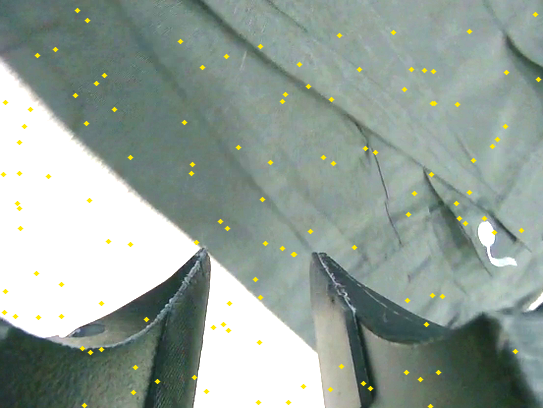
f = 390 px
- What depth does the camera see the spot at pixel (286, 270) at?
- Looking through the camera, the spot at pixel (286, 270) is about 22.0 centimeters away.
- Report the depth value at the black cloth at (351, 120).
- Judging by eye, the black cloth at (351, 120) is 19.5 centimeters from the camera.
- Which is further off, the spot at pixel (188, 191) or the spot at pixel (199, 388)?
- As for the spot at pixel (188, 191) and the spot at pixel (199, 388), the farther away is the spot at pixel (199, 388).
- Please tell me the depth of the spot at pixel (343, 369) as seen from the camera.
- The camera is separated from the spot at pixel (343, 369) by 8.5 centimeters.
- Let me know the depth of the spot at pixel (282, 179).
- From the viewpoint of this photo, the spot at pixel (282, 179) is 19.5 centimeters away.
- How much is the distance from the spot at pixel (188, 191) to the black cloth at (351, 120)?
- The Euclidean distance from the spot at pixel (188, 191) to the black cloth at (351, 120) measures 8.8 centimeters.
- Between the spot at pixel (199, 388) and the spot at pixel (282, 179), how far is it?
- Going straight from the spot at pixel (282, 179) to the spot at pixel (199, 388) covers 14.3 centimeters.
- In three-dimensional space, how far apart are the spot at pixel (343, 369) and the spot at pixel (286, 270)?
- From the spot at pixel (343, 369) to the spot at pixel (286, 270) it is 13.6 centimeters.
